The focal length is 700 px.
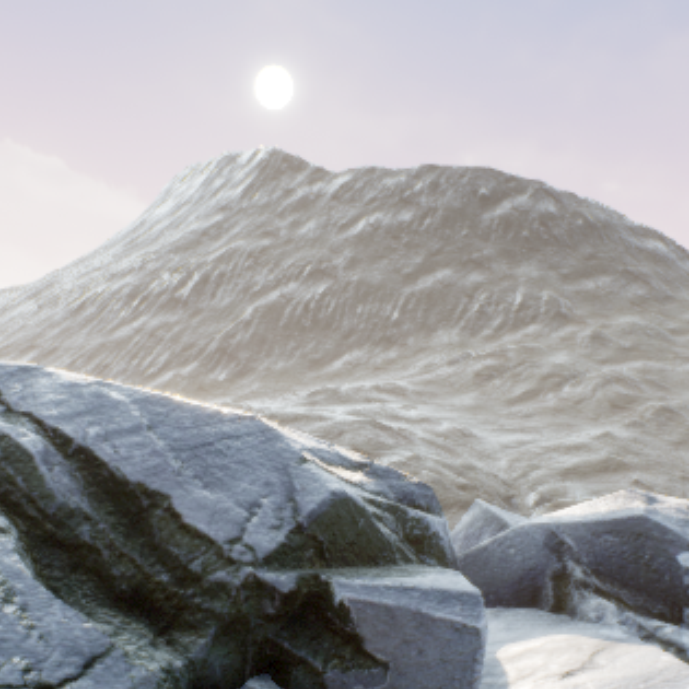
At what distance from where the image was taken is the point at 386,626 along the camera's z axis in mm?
9967

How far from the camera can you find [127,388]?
44.8ft

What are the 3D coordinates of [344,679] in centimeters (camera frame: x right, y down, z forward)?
(0, 499, 980)

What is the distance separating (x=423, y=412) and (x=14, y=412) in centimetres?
4121

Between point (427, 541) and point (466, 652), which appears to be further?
point (427, 541)

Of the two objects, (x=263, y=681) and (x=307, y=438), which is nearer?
(x=263, y=681)

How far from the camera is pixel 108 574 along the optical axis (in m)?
10.5

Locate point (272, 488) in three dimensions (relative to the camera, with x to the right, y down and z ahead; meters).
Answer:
(-1.29, 2.60, 12.08)

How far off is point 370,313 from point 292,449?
6823 cm

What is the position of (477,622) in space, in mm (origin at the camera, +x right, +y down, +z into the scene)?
(1991, 4186, 10091)

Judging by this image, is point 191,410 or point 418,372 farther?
point 418,372

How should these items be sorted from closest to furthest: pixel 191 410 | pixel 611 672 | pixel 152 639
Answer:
pixel 152 639 < pixel 611 672 < pixel 191 410

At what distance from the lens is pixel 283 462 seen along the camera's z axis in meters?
12.8

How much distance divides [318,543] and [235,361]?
6638 cm

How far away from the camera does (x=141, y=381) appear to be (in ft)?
251

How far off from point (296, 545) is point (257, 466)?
1.92m

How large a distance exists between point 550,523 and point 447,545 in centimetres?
274

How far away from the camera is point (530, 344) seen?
70594 mm

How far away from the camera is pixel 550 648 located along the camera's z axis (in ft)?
41.2

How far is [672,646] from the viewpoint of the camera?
507 inches

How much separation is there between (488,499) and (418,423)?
624 inches

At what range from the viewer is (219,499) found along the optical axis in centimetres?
1149

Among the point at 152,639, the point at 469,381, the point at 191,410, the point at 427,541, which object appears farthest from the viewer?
the point at 469,381
